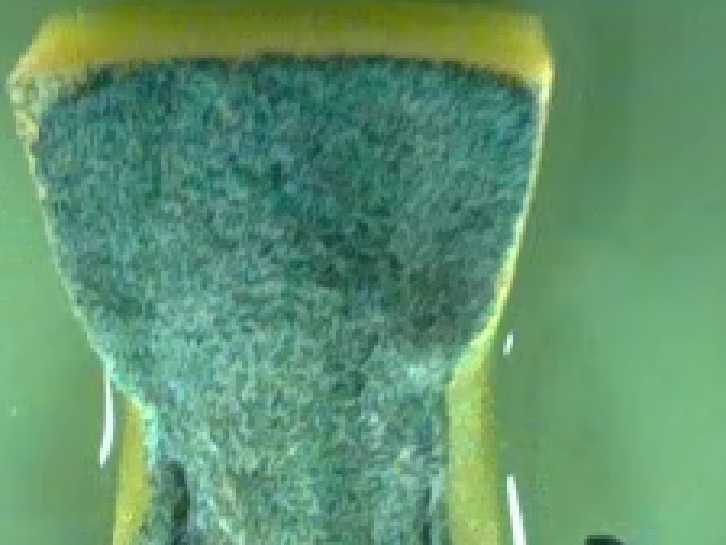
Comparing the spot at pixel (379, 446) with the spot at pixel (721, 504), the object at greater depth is the spot at pixel (721, 504).
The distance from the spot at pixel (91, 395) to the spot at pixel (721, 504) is 8.7 centimetres.
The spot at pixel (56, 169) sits 10.7 centimetres from the camera.
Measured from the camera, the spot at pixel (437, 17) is 11.5 centimetres away.
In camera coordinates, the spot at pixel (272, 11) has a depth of 11.5 centimetres.
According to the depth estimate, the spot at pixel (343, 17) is 11.3 centimetres from the camera.
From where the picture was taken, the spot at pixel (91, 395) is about 14.2 centimetres away.
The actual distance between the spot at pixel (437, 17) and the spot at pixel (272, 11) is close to 1.8 centimetres.
